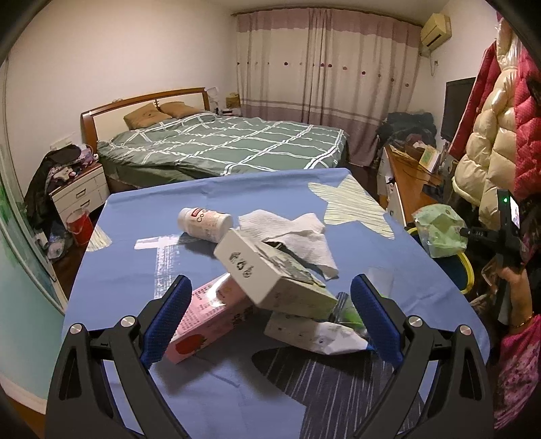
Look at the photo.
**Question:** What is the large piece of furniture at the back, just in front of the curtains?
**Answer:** It's a bed with a green patterned cover.

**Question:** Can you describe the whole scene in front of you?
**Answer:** I'm looking across a blue tabletop scattered with cartons, crumpled white material and other odds and ends, with my dark gripper jaws at the bottom of the view. Behind it is a bedroom with a made bed and closed curtains. Puffy coats hang on the right, near a bin.

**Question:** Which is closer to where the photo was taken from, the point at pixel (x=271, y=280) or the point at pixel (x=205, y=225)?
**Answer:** point at pixel (x=271, y=280)

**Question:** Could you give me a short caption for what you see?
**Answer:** A cluttered blue table in a bedroom, seen from a robot's gripper.

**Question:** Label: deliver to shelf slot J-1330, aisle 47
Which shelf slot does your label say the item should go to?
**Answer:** Slot J-1330

